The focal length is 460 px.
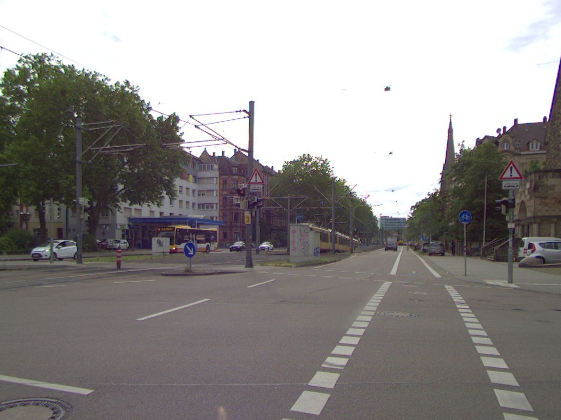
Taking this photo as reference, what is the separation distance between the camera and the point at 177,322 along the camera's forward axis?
24.8 feet

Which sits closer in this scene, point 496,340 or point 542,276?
point 496,340

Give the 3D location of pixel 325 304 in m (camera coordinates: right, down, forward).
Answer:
(0.95, 1.97, 10.16)

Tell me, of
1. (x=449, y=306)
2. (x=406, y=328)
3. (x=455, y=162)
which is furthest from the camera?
(x=455, y=162)

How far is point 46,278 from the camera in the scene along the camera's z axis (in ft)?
45.0

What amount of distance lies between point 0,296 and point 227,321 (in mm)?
5656

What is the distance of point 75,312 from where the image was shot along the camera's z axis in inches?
319

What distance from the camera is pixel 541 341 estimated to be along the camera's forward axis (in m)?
7.05

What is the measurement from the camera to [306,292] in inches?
481

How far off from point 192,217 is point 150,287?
57802mm

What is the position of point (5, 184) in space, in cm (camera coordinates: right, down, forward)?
(-2976, -276, 4752)

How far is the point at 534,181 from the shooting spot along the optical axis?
3876cm

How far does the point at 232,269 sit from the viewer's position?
18.4 m

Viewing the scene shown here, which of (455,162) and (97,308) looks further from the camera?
(455,162)

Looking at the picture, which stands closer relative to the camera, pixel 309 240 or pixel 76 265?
pixel 76 265

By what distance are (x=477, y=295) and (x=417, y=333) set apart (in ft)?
22.2

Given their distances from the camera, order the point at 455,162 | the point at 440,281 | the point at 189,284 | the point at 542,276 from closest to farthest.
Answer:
the point at 189,284, the point at 440,281, the point at 542,276, the point at 455,162

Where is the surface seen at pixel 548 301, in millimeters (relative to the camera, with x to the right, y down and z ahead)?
(6522, 2200, 12111)

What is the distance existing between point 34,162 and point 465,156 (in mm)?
48307

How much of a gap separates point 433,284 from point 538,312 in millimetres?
5564

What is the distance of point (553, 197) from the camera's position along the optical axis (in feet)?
126

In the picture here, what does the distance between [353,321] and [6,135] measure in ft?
181

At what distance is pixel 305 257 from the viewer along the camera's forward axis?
2704 centimetres
